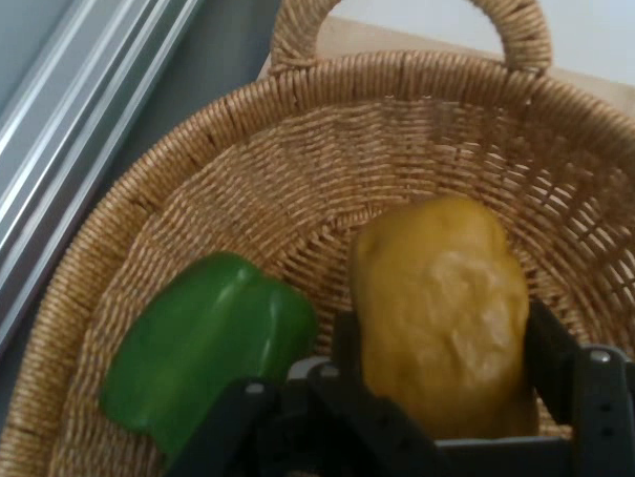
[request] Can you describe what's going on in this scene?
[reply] A robot gripper is reaching into a round woven basket with a looped handle, its dark fingers on either side of a lumpy yellow-brown object. A green pepper lies beside it in the basket. A ridged metal rail runs along the upper left, next to a grey surface.
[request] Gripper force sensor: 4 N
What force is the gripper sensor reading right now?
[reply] The gripper force sensor reads 4 N.
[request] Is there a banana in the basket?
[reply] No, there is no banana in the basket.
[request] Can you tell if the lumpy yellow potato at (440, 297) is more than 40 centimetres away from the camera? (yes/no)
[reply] no
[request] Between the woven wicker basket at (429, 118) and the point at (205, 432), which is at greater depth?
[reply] the woven wicker basket at (429, 118)
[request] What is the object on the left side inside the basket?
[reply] A green bell pepper
